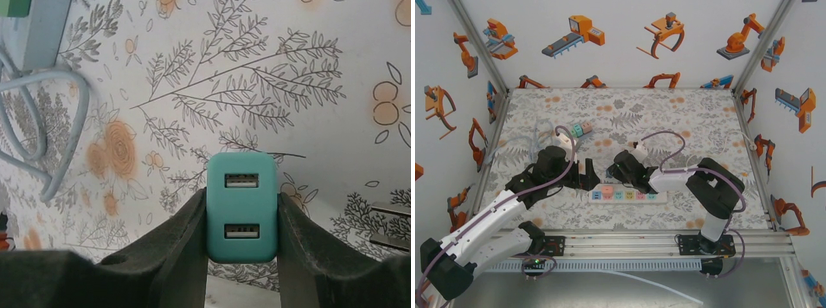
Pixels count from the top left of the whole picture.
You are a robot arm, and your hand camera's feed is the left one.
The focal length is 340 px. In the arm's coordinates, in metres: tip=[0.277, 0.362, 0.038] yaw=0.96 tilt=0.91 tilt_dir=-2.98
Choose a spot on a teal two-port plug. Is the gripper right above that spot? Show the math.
Teal two-port plug: pixel (242, 206)
Where the gripper would land: (278, 184)
Offset right in the image ≈ 0.018 m, ignoring height (the point only appears left of the landing spot because of the viewpoint)
Offset up in the image ≈ 0.008 m, ignoring height (the point only appears below the landing spot because of the viewpoint)
Image right, in the arm's axes = (cos(yaw), sin(yaw)) = (cos(0.96), sin(0.96)) = (0.574, 0.819)
Image up, in the arm's axes = (-sin(yaw), cos(yaw)) = (-0.819, 0.574)
Move = offset right × image right + offset up × image up = 0.018 × (0.574, 0.819) + 0.008 × (-0.819, 0.574) = (0.004, 0.019) m
Target = tip + move = (0.277, 0.362) + (0.004, 0.019) = (0.281, 0.381) m
Length of the move = √(0.004² + 0.019²) = 0.019 m
Lined up (within 0.02 m)? 0.019 < 0.02, so yes
